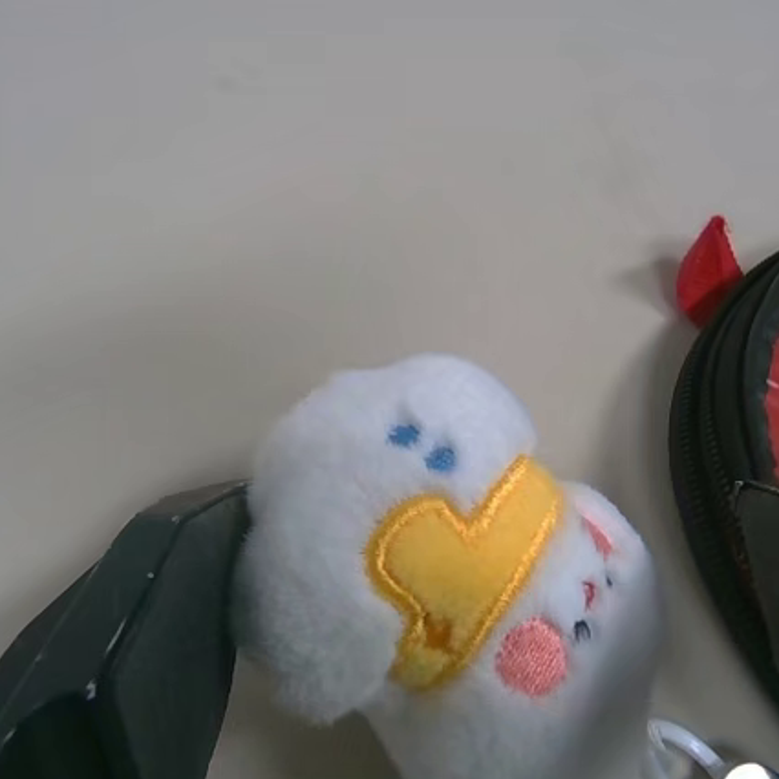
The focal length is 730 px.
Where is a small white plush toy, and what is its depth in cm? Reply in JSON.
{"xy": [439, 589], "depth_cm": 9.1}
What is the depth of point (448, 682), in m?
0.091
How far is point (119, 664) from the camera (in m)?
0.061
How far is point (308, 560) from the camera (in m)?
0.089
